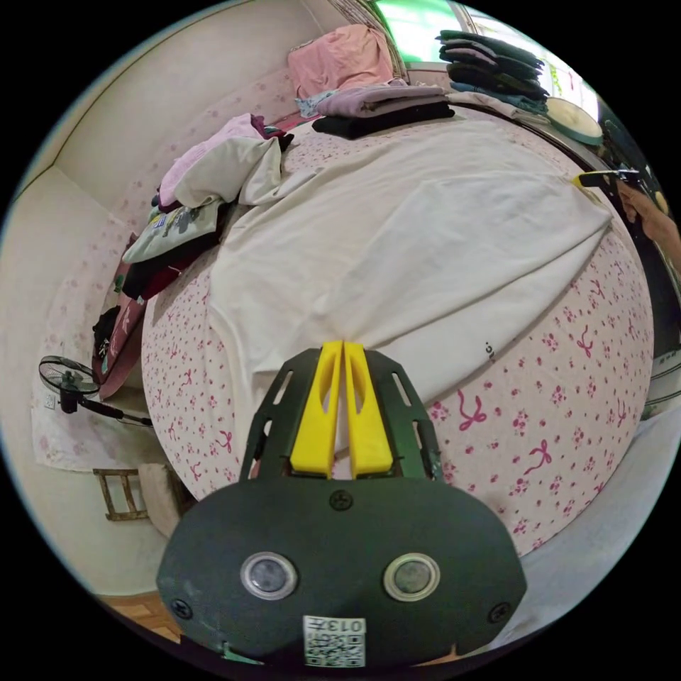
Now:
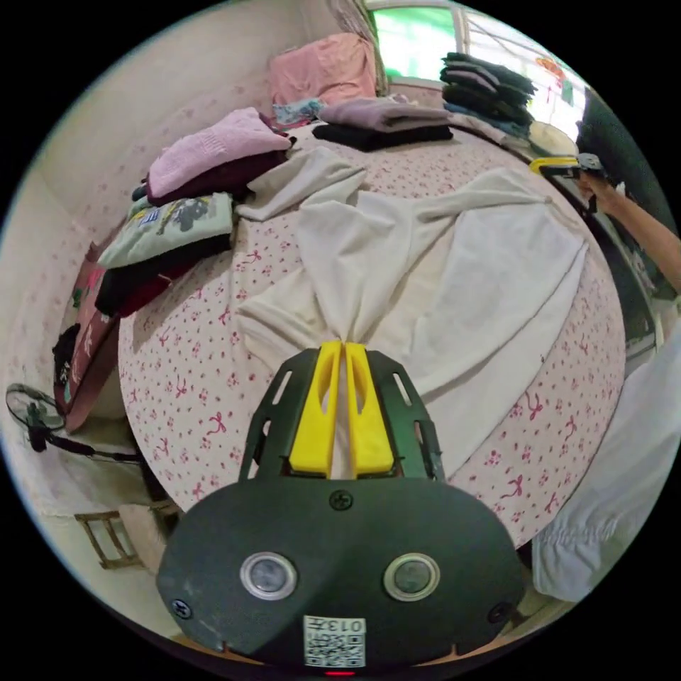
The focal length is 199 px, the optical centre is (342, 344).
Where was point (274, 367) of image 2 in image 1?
[222, 337]
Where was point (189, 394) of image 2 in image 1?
[176, 356]
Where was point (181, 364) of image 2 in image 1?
[176, 334]
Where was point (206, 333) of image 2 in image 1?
[193, 311]
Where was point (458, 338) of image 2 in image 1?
[360, 317]
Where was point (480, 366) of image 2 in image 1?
[382, 350]
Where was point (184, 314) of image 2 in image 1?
[184, 297]
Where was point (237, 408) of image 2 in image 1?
[198, 367]
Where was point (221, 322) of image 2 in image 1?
[202, 303]
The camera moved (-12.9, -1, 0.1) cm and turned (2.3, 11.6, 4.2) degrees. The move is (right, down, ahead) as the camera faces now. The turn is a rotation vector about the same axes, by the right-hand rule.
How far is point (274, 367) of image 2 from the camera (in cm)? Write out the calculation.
Same point in image 1: (222, 337)
Lens distortion: too large to triangulate
Depth ≈ 19.0 cm
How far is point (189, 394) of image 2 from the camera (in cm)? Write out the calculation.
Same point in image 1: (176, 356)
Lens distortion: too large to triangulate
Depth ≈ 19.7 cm
